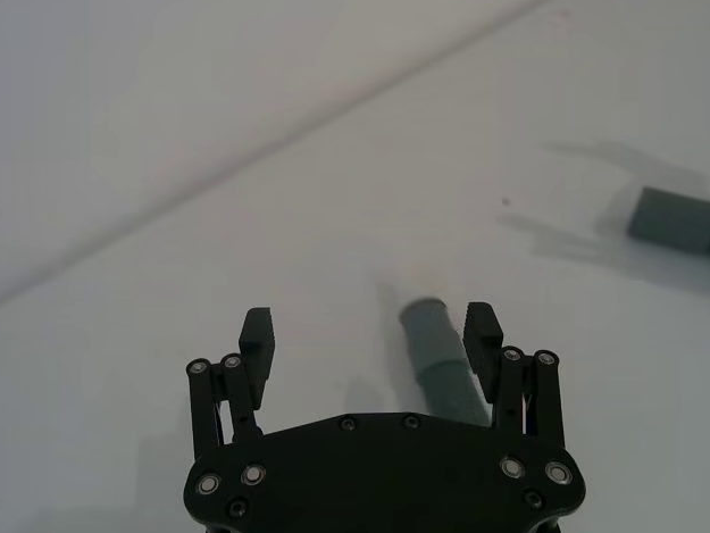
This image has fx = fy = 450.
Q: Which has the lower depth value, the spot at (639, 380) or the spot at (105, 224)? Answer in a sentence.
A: Comparing the spot at (639, 380) and the spot at (105, 224), the smaller distance from the camera belongs to the spot at (639, 380).
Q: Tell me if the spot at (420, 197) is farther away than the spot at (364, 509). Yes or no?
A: yes
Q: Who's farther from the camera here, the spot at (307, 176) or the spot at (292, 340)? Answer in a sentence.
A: As for the spot at (307, 176) and the spot at (292, 340), the farther away is the spot at (307, 176).
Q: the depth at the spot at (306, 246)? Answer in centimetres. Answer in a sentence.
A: From the viewpoint of this photo, the spot at (306, 246) is 32.5 cm away.
